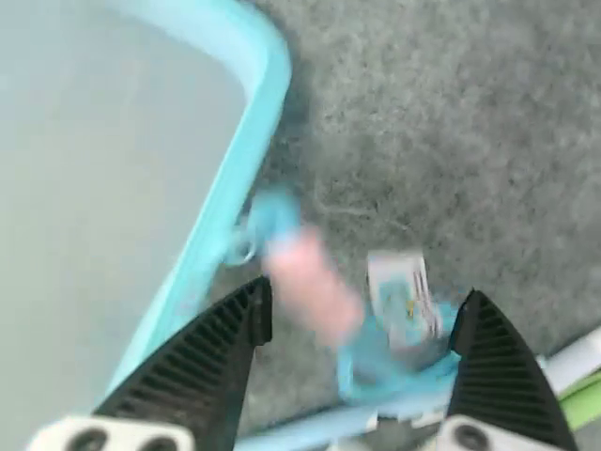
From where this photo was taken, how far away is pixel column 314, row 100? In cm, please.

17.3cm

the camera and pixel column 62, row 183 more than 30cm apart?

no

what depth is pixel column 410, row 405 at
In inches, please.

7.4in

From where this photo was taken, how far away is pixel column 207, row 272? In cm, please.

16.9cm

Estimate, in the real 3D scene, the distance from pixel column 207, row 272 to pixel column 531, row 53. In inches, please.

6.4in

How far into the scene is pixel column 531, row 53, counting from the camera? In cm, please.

17.7cm

